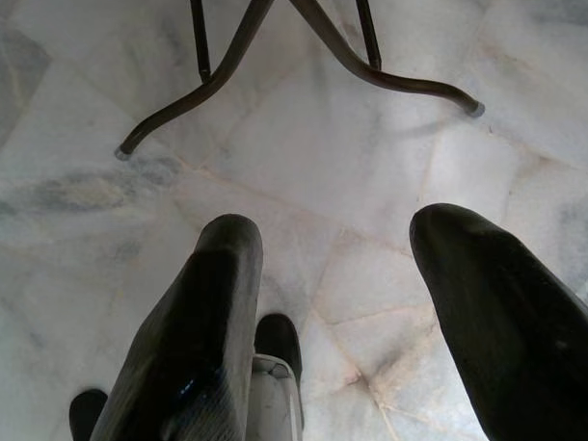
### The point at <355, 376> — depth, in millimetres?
608

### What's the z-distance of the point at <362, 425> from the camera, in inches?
23.5

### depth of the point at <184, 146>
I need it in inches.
26.9

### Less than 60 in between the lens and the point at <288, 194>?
yes

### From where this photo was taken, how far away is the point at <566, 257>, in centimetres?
63.6

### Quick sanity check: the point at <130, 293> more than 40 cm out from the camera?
yes

